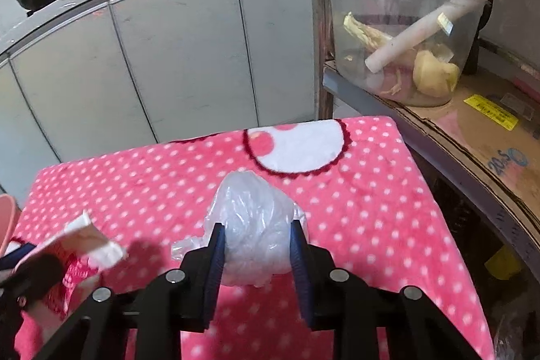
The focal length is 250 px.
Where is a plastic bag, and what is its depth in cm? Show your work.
Position in the image: (256, 212)
Edges: (208, 210), (288, 272)
Size in pixels = sqrt((288 - 208)^2 + (272 - 210)^2) = 101 px
Actual size ≈ 5.1 cm
Distance from the camera = focal length * actual size / size in pixels = 250 * 5.1 / 101 = 12.6 cm
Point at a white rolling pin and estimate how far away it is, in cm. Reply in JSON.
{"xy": [382, 59], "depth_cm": 29.3}
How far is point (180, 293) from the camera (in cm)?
7.0
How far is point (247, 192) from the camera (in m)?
0.119
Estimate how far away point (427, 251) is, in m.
0.158
